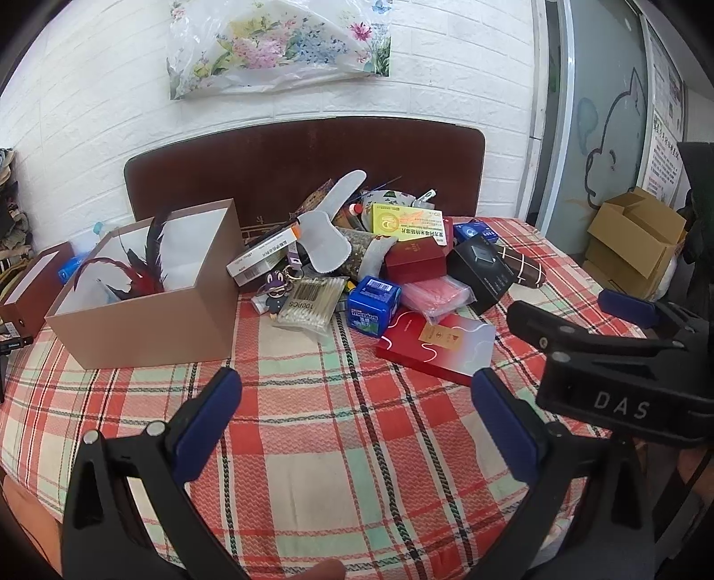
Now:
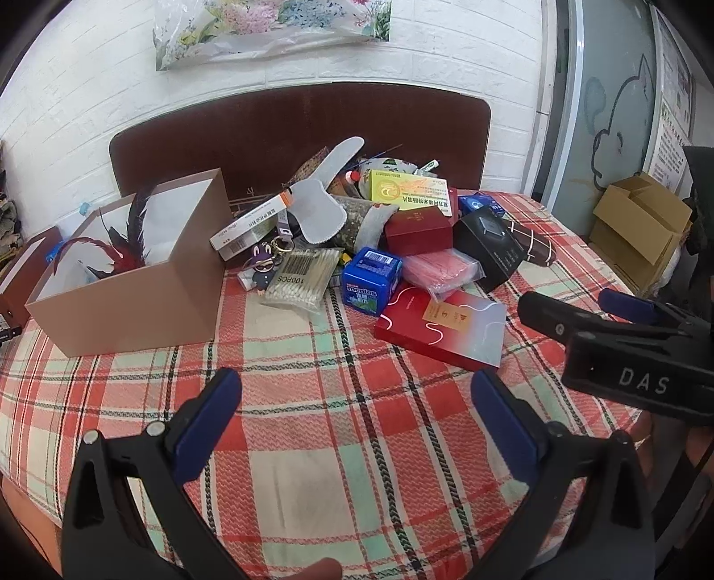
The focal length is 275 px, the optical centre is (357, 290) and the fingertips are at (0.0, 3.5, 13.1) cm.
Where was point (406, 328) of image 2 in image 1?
[404, 348]
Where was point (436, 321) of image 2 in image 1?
[430, 342]
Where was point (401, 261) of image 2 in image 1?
[400, 288]
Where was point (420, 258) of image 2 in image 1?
[417, 285]
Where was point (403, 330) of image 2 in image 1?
[401, 350]
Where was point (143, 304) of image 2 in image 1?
[167, 324]
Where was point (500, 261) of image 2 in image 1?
[490, 286]
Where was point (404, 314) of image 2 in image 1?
[403, 336]
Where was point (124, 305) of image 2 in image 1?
[148, 324]
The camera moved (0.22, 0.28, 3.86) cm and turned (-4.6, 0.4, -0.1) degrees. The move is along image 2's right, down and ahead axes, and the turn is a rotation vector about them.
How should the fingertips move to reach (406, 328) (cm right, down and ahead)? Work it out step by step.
Same point in image 1: (404, 348)
Lens distortion: small
Without the rotation = (404, 348) rotated by (4.6, -0.4, 0.1) degrees = (401, 325)
Parallax in x = 401 − 406 = -5 px, too small to triangulate
Estimated depth ≈ 27.7 cm
Right of the camera = (x − centre x) × depth ÷ focal length = (406 − 357) × 27.7 ÷ 275 = 4.9 cm
Down from the camera = (y − centre y) × depth ÷ focal length = (328 − 290) × 27.7 ÷ 275 = 3.8 cm
From the fingertips = (right, down, depth) − fingertips = (4.9, 3.8, 27.7) − (0.0, 3.5, 13.1) = (4.9, 0.3, 14.6) cm
Between the fingers? no
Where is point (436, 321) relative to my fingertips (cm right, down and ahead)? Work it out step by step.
Same point in image 1: (430, 342)
Lens distortion: small
Without the rotation = (430, 342) rotated by (4.6, -0.4, 0.1) degrees = (427, 319)
Parallax in x = 427 − 436 = -9 px, too small to triangulate
Estimated depth ≈ 28.2 cm
Right of the camera ≈ 8.4 cm
Down from the camera ≈ 3.3 cm
From the fingertips = (right, down, depth) − fingertips = (8.4, 3.3, 28.2) − (0.0, 3.5, 13.1) = (8.4, -0.2, 15.1) cm
Between the fingers? no
